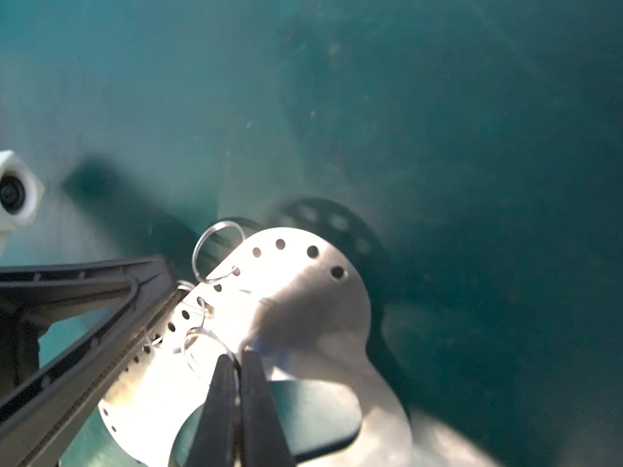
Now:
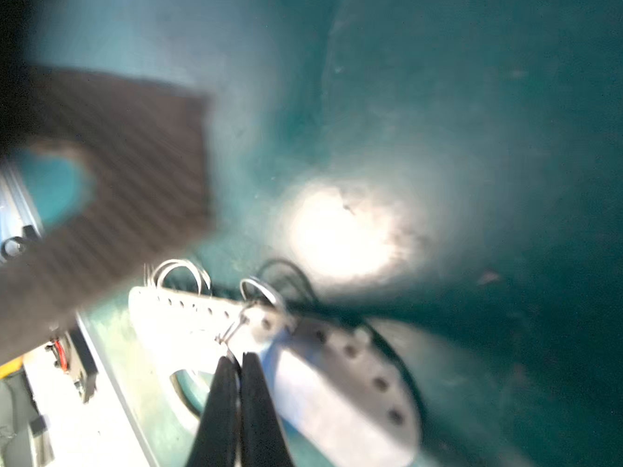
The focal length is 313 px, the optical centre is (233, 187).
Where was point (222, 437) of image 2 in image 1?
on the gripper
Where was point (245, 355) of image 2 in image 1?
moved
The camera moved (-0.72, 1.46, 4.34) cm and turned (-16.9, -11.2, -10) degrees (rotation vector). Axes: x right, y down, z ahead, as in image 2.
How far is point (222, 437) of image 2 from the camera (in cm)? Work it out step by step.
Match in image 1: it moves with the camera, so can't triangulate
Estimated depth ≈ 6.3 cm
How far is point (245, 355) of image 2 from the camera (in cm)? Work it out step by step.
Match in image 1: it moved, so can't triangulate
Estimated depth ≈ 8.7 cm
